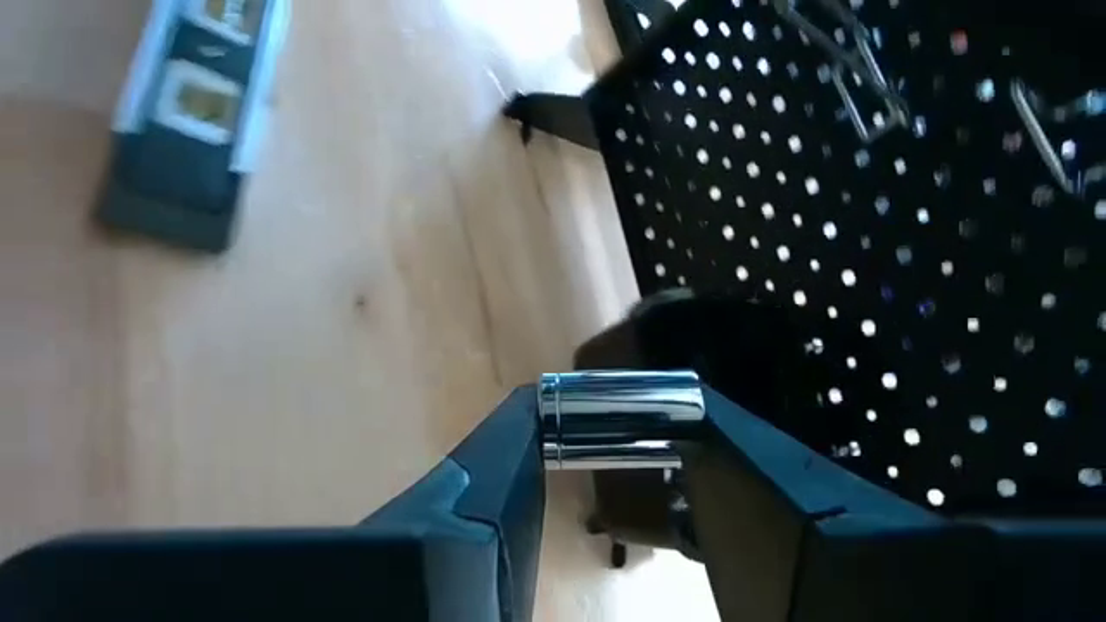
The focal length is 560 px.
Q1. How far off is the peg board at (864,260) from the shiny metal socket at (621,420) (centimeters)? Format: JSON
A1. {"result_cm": 22}

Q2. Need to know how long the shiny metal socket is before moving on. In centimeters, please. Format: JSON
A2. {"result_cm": 3}

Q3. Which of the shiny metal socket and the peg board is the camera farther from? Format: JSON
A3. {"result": "peg board"}

